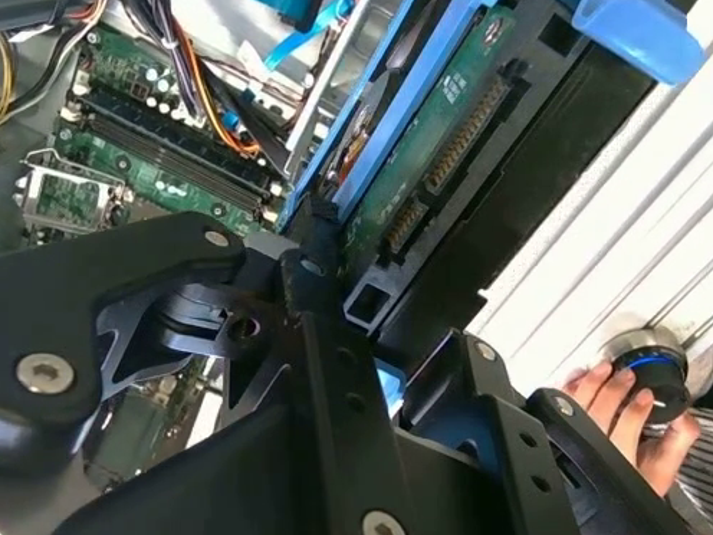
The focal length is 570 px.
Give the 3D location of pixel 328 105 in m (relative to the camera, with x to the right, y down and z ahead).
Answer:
(-0.013, -0.074, 0.261)

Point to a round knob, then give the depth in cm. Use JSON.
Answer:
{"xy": [654, 377], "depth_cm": 45.6}

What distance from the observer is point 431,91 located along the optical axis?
0.459 ft

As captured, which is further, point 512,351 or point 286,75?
point 512,351

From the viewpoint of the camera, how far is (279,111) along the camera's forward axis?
33.6 cm

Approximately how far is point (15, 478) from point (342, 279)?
86 millimetres

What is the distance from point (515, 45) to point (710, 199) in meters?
0.39

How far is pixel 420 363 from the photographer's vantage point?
13.7 centimetres

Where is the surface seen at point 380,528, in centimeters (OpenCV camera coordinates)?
(0.3, 3.1, 6.6)

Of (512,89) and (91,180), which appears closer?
(512,89)

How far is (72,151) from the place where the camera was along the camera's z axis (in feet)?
1.31

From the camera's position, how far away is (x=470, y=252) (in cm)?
12.8

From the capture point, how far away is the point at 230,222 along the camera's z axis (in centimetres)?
42.3

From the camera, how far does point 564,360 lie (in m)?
0.50

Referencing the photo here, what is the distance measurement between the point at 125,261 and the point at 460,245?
70 millimetres

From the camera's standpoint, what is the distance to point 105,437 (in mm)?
398

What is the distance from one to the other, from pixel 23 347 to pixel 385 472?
4.9cm

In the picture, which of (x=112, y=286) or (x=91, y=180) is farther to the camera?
(x=91, y=180)
